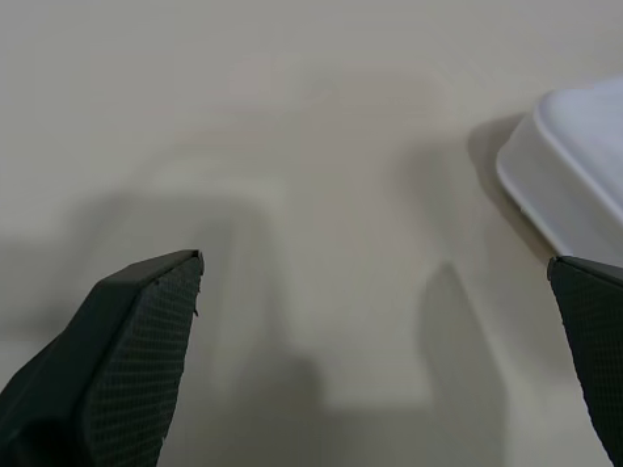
Q: Need depth of the surface at (88, 303) from the camera. Measure in m. Answer in JSON.
A: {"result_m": 0.073}
Q: Need to know the nearer one: the surface at (526, 221) or the surface at (74, 370). Answer in JSON.
A: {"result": "surface at (74, 370)"}
Q: What's the range from the camera to the surface at (72, 235), in m? Answer in JSON.
A: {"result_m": 0.132}
Q: Please give distance of the surface at (88, 303) from the surface at (278, 244). Measure in m. Answer in JSON.
A: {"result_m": 0.068}
Q: So how far away from us is the surface at (247, 172) in this picture, in m? Answer in JSON.
A: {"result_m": 0.149}
Q: depth of the surface at (278, 244)
Measure in m. Answer in JSON.
A: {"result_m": 0.138}
